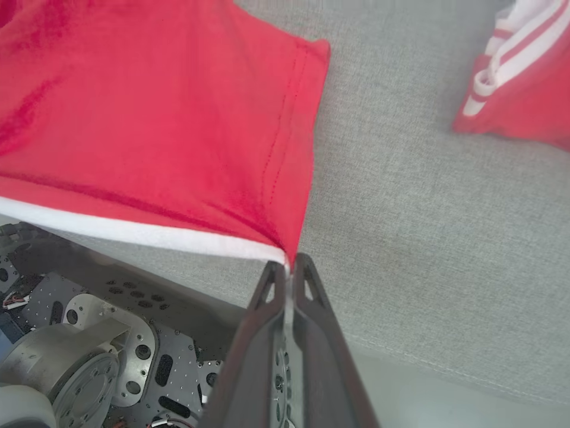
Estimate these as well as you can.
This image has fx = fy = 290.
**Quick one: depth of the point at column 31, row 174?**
0.216 m

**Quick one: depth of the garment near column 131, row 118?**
0.204 m

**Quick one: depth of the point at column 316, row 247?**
0.196 m

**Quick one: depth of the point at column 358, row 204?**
0.190 m

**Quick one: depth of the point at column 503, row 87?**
0.148 m

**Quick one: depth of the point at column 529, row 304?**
0.171 m

